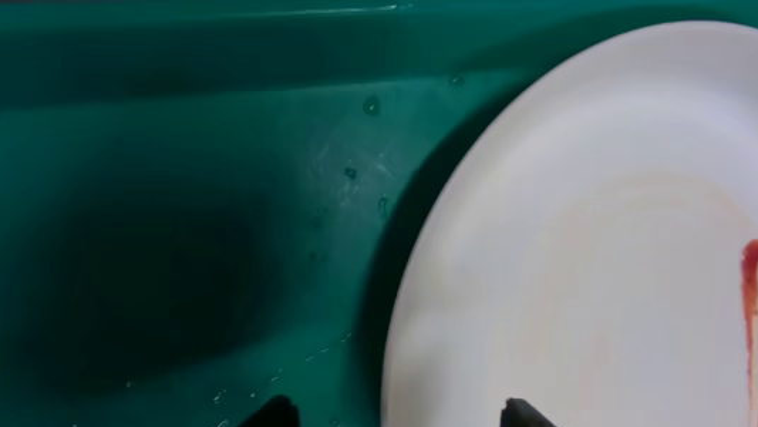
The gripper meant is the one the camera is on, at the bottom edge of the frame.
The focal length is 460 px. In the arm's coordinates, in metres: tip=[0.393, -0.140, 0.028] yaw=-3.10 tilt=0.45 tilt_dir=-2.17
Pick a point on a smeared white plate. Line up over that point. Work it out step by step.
Smeared white plate: at (660, 165)
Where the gripper would land: (362, 366)
Offset right in the picture: about 0.095 m
Offset up in the picture: about 0.058 m
Picture right, in the arm's axes = (cos(yaw), sin(yaw)) = (cos(-3.10), sin(-3.10)) = (-0.999, -0.042)
Picture up, in the arm's axes = (-sin(yaw), cos(yaw)) = (0.042, -0.999)
Move = offset right * picture right + offset up * picture up = 0.095 * (-0.999, -0.042) + 0.058 * (0.042, -0.999) = (-0.092, -0.062) m
Target = tip + move = (0.393, -0.140) + (-0.092, -0.062) = (0.301, -0.202) m
Length of the move = sqrt((-0.092)^2 + (-0.062)^2) = 0.111 m
Lined up before moving (within 0.02 m)? 0.111 >= 0.02, so no
